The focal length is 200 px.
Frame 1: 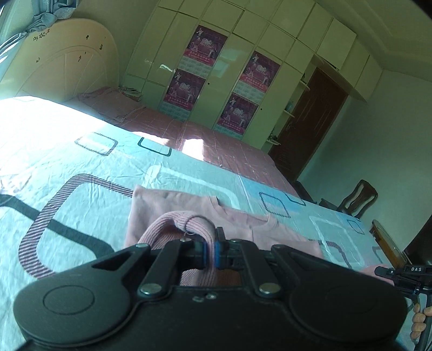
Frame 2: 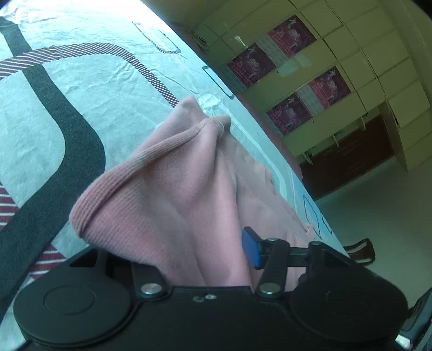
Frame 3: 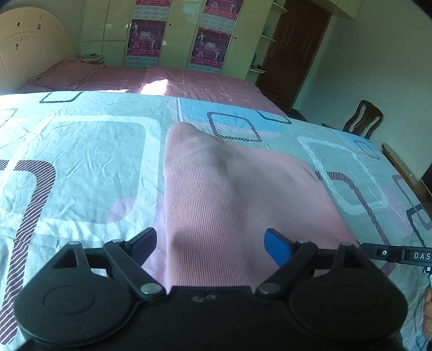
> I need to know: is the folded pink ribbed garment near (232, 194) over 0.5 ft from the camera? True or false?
true
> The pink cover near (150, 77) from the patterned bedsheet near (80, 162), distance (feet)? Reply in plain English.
From the pink cover near (150, 77) to the patterned bedsheet near (80, 162) it is 4.2 ft.
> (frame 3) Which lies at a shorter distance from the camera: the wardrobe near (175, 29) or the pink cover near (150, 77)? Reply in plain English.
Out of the wardrobe near (175, 29) and the pink cover near (150, 77), closest to the camera is the pink cover.
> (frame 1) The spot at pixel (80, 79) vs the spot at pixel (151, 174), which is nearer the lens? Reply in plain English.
Looking at the spot at pixel (80, 79) and the spot at pixel (151, 174), what sits nearer the lens is the spot at pixel (151, 174).
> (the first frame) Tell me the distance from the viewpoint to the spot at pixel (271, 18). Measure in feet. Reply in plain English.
The spot at pixel (271, 18) is at a depth of 6.0 ft.
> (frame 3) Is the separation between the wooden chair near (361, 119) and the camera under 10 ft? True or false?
true
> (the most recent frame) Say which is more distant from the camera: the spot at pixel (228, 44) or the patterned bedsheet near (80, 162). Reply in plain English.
Of the spot at pixel (228, 44) and the patterned bedsheet near (80, 162), the more distant from the viewpoint is the spot at pixel (228, 44).
